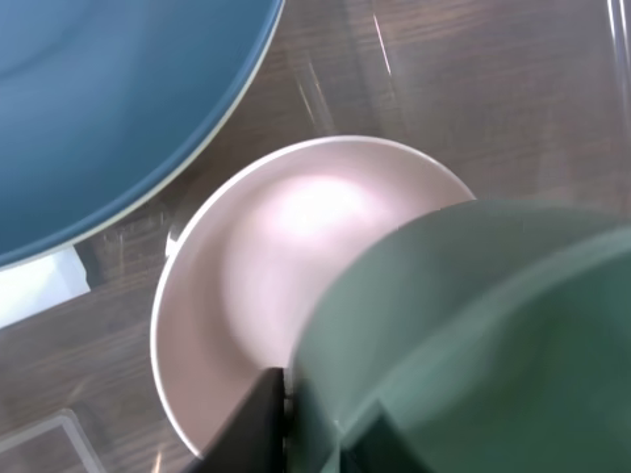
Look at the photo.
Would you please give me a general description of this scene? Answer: The view looks down at a brown, wood-look surface holding a round pale pink bowl and part of a blue dish. A large green, curved item covers much of the lower right, very near the camera, and dark gripper tips show at the bottom edge. Shiny reflections and a few pale items are also visible around the edges.
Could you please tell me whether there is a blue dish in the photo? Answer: Yes, there is a blue dish in the upper left, partly cut off by the edge of the photo.
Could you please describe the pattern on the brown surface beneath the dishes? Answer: The brown surface has a streaky, wood-grain-like pattern.
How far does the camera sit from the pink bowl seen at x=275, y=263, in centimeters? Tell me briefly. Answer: It's 17.6 cm away.
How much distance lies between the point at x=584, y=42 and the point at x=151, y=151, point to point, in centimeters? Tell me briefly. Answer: They're about 22.6 cm apart.
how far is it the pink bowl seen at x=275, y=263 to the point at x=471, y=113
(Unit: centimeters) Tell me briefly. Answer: Estimated: 11.8 cm.
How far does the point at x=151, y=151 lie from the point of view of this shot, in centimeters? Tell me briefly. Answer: Estimated at 11.2 cm.
